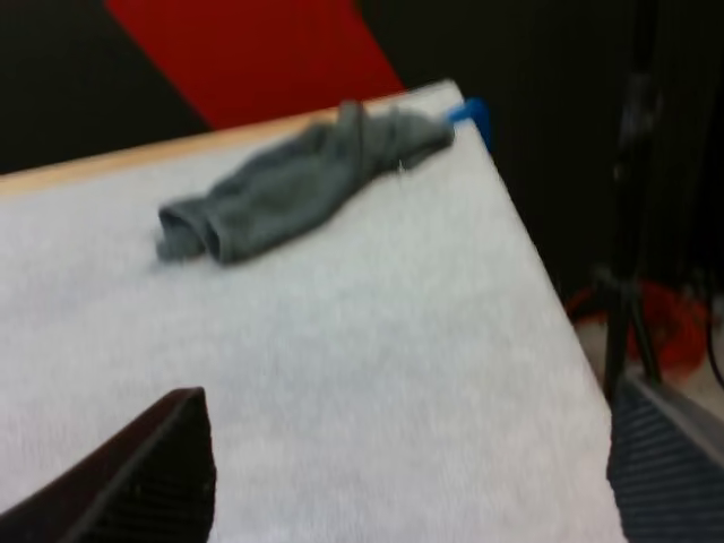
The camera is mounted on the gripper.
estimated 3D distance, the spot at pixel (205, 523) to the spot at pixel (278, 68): 92 centimeters
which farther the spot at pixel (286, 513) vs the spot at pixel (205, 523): The spot at pixel (286, 513)
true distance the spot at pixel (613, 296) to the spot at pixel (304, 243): 63 centimeters
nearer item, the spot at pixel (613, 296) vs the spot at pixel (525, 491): The spot at pixel (525, 491)
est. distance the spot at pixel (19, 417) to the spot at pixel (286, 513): 22 centimeters
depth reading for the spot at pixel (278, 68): 95 centimeters
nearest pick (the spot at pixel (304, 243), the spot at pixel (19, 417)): The spot at pixel (19, 417)
